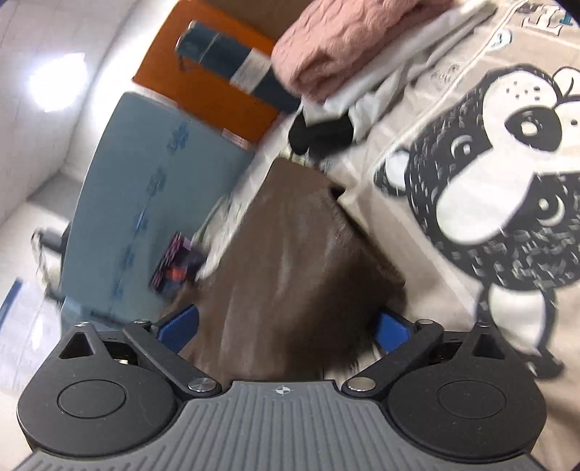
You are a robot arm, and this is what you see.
### Depth to pixel x=475, y=58, please. Answer in cm. A rough figure will do.
13

### Between pixel x=93, y=76 and the large black-and-white cartoon animal at x=501, y=188, which is nearer the lens?
large black-and-white cartoon animal at x=501, y=188

### How far back is pixel x=351, y=30 relative to pixel x=450, y=122, as seen by the camera? Answer in cm. A rough figure will do.
3

### What's the length of the vector from the large black-and-white cartoon animal at x=501, y=188 to pixel x=475, y=58? Answer in cm. A rough figure will do.
12

### Quick check: how far is pixel x=351, y=30 from pixel x=117, y=183? Answer in cm. A rough figure will do.
44

### If I'm looking through this camera, how far away is pixel x=117, y=183? Answer in cm. A rough figure will do.
42

### Camera distance of pixel x=246, y=186? Answer in cm. A rough figure will do.
43

